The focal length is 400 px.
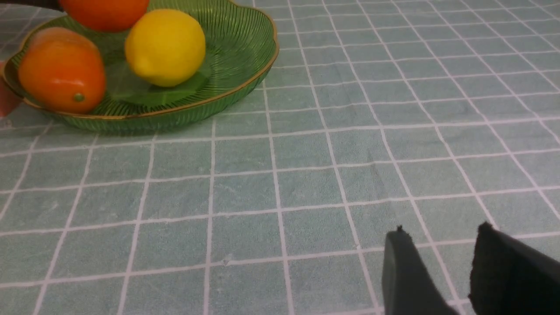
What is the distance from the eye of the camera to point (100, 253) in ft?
0.834

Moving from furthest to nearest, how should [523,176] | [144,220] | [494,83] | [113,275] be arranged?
[494,83], [523,176], [144,220], [113,275]

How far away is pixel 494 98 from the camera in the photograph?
1.248ft

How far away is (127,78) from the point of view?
0.409 meters

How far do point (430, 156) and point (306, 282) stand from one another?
0.505 feet

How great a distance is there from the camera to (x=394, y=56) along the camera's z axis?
0.444m

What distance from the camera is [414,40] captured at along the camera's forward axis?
0.471 m

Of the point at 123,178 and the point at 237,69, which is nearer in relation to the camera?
the point at 123,178

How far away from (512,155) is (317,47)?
0.241 m

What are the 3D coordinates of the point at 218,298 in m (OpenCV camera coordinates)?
(-0.040, 0.078, 0.232)

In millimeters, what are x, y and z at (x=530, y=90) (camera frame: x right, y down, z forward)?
(236, -72, 388)

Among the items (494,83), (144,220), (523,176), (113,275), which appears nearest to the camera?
(113,275)

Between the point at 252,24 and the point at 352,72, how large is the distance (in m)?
0.126

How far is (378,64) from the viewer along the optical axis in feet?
1.415

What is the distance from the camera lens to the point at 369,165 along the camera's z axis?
314 mm

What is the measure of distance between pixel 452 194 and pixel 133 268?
22.4 centimetres

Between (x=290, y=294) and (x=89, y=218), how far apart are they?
150 millimetres

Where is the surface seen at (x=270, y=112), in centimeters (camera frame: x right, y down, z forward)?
(-1.7, -4.9, 36.8)

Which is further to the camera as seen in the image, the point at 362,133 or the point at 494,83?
the point at 494,83

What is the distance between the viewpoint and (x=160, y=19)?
1.200 ft

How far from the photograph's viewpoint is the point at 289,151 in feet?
1.071

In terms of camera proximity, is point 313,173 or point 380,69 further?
point 380,69

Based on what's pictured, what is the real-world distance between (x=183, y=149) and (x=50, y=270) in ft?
0.420
